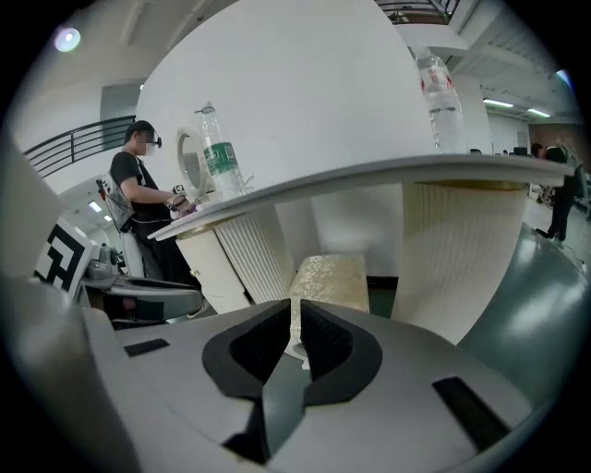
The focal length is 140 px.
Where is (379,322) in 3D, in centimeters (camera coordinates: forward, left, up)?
(7.2, -5.2, -5.6)

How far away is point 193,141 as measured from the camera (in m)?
0.984

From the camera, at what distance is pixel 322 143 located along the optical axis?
0.589m

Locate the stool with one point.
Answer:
(331, 277)

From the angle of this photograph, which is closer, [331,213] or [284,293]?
[284,293]

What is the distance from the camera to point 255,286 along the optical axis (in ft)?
1.430

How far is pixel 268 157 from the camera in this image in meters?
0.740

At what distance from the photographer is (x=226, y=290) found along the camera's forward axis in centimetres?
39.9

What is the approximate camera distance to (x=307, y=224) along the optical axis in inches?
31.85

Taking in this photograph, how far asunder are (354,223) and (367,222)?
69 millimetres

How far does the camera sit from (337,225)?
729 mm

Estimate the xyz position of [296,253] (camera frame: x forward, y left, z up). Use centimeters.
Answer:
(95.3, 0.0, -13.4)

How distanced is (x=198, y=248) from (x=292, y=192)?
0.337 meters

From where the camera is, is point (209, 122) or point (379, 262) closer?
point (209, 122)

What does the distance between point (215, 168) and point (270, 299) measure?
0.459 metres

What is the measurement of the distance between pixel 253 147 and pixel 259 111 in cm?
21.3

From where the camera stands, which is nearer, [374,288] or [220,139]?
[220,139]

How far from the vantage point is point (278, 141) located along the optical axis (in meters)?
0.671
